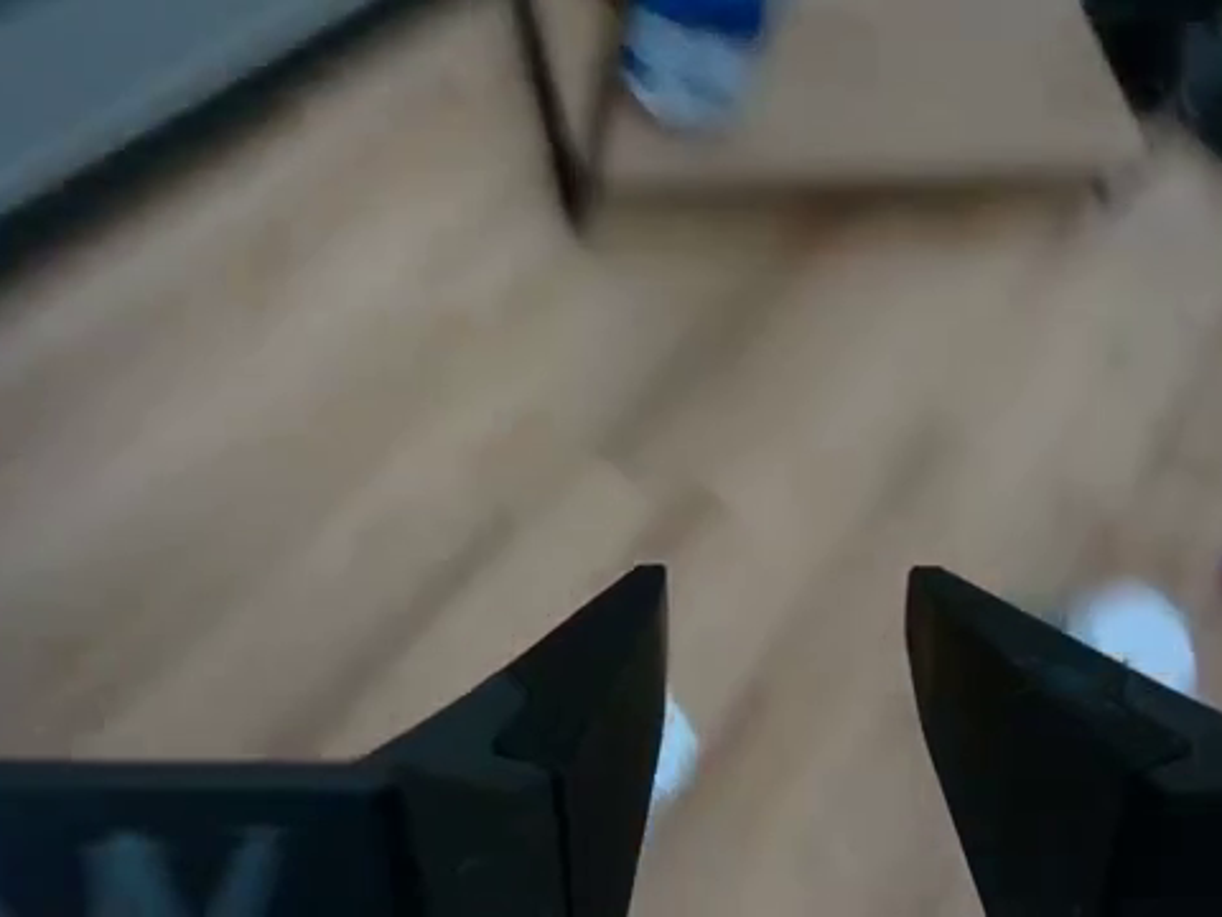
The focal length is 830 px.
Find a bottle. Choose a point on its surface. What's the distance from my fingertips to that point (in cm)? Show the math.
Where the fingertips would meet: at (797, 610), depth ≈ 11.0 cm
Bottle: at (706, 72), depth ≈ 40.9 cm
Ahead = object depth - fingertip depth = 40.9 - 11.0 = 29.9 cm
Right of the fingertips ≈ -1.7 cm
Down from the fingertips ≈ -21.5 cm
Total distance = √(ahead² + right² + down²) = √(29.9² + (-1.7)² + (-21.5)²) = 36.9 cm
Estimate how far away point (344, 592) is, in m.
0.368
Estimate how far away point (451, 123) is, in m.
0.463
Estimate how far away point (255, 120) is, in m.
0.429
